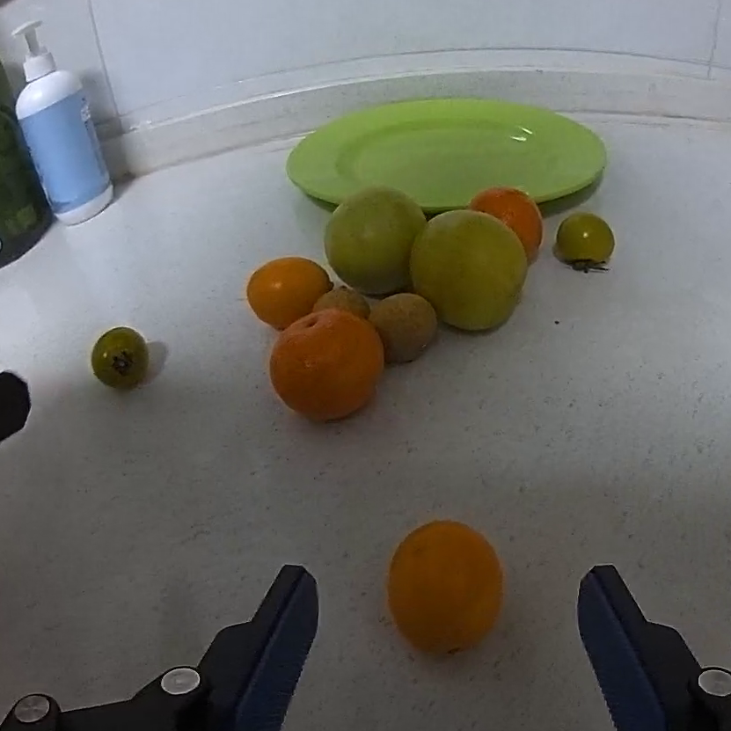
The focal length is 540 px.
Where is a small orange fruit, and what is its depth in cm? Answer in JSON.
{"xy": [286, 286], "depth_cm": 22.6}
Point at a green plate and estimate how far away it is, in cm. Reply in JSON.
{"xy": [437, 151], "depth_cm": 36.8}
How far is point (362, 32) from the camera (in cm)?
37.8
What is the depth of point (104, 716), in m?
0.064
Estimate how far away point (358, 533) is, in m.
0.176
